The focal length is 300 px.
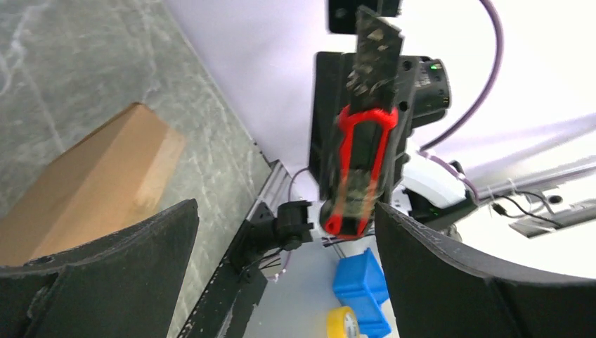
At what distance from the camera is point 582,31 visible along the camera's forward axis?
61.8cm

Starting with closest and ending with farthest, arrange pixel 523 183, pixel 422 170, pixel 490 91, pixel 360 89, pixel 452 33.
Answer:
1. pixel 360 89
2. pixel 422 170
3. pixel 452 33
4. pixel 490 91
5. pixel 523 183

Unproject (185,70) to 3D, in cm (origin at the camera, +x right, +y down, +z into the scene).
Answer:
(-25.0, -22.3, 67.3)

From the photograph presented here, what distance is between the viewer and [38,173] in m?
0.361

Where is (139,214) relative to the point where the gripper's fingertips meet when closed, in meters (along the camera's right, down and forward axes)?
(-0.126, 0.019, 0.104)

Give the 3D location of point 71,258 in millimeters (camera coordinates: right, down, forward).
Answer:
(-58, 22, 77)

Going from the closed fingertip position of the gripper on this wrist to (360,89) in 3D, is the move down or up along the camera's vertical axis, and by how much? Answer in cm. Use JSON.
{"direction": "up", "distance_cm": 5.4}

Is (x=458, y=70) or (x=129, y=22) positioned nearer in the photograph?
(x=129, y=22)

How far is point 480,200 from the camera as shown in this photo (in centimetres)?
80.8

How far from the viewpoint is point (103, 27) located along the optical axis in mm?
520

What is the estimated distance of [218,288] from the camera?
1.759 ft

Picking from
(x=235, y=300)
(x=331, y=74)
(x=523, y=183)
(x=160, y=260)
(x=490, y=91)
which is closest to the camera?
(x=160, y=260)

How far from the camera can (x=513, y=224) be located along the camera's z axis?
0.726 meters

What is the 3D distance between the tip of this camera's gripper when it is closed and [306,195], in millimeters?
799

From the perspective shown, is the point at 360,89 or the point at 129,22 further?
the point at 129,22

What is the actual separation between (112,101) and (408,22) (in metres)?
0.607

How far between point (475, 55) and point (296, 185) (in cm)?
56.7

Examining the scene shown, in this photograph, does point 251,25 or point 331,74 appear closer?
point 331,74

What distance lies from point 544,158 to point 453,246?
91.3 cm

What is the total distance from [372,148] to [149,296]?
0.119 metres

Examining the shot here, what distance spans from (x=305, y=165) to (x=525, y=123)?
1.870 feet

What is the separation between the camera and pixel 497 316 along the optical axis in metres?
0.058

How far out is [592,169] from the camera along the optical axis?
0.709 m

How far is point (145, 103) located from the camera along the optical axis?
1.778 ft

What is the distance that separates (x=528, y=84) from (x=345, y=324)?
0.742m

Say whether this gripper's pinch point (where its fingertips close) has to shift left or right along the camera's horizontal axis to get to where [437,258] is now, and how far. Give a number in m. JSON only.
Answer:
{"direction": "right", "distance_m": 0.044}

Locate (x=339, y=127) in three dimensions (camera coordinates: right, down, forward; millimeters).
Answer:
(21, -22, 153)
